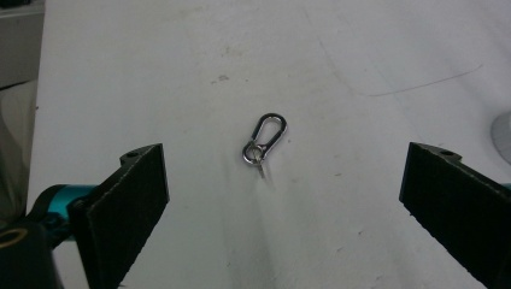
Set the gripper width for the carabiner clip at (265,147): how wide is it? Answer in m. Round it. 0.02 m
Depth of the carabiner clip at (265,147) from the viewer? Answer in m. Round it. 0.20 m
